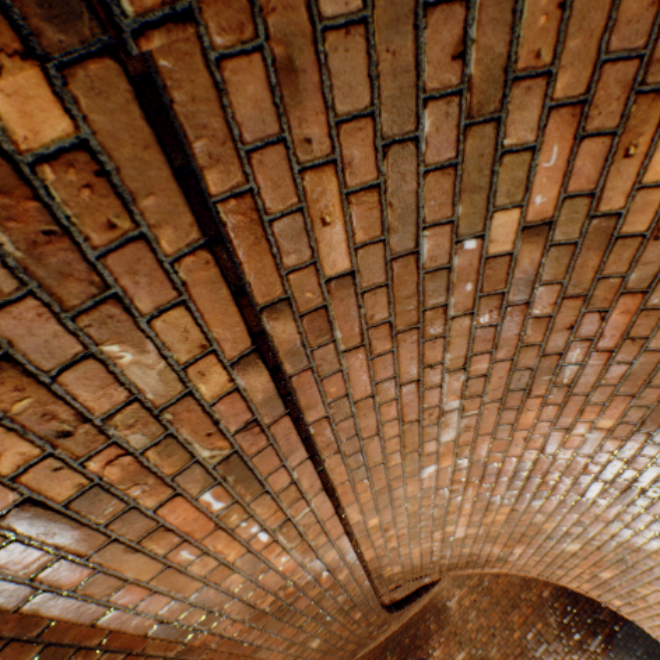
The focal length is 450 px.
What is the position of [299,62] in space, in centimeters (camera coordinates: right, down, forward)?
(-5, -46, 82)

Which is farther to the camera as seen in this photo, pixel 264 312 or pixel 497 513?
pixel 497 513

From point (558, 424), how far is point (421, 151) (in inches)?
64.2

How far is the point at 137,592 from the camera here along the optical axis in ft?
4.49

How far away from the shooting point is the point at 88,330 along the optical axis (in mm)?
806

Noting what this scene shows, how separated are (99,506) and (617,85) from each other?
148 cm

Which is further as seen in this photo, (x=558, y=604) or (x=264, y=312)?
(x=558, y=604)

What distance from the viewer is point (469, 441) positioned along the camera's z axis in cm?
217

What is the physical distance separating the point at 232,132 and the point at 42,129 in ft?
1.05

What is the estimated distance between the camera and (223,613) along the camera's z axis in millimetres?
1874

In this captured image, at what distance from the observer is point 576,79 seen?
0.93m

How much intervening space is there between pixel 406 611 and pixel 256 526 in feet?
17.2

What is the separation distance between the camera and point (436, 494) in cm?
268

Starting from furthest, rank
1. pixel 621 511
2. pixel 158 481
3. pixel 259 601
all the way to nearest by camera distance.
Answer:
1. pixel 621 511
2. pixel 259 601
3. pixel 158 481

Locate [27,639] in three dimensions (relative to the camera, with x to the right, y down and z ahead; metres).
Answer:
(-0.88, 0.91, 1.31)

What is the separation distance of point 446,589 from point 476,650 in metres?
1.42

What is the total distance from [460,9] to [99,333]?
86 cm

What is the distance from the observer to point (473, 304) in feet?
4.63

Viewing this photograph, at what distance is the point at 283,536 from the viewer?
180 centimetres

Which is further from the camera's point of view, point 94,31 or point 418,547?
point 418,547

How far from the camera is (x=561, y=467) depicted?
243 cm

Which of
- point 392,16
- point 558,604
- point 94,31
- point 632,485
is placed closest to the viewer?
point 94,31

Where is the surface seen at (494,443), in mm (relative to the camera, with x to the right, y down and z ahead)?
(855, 595, 2228)
